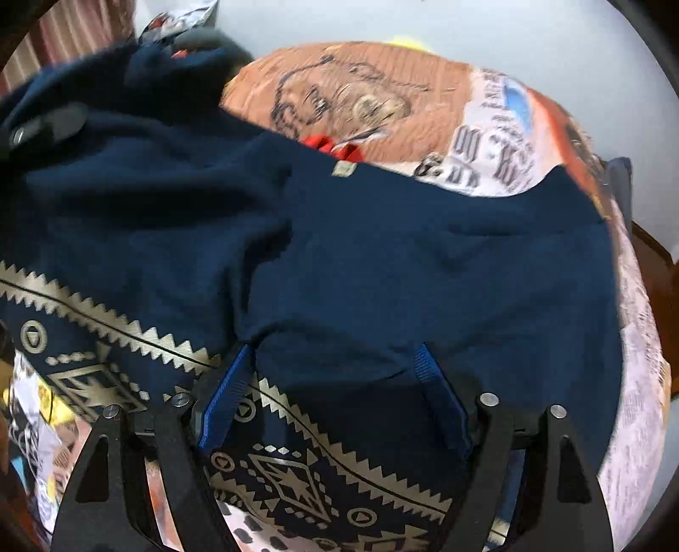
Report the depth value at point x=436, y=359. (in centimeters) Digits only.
9.1

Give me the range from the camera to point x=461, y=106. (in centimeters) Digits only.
26.9

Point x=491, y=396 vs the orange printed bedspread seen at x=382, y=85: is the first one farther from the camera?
nope

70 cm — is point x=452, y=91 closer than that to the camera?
yep

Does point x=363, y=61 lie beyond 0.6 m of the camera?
nope

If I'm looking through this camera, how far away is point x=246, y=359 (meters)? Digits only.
0.100

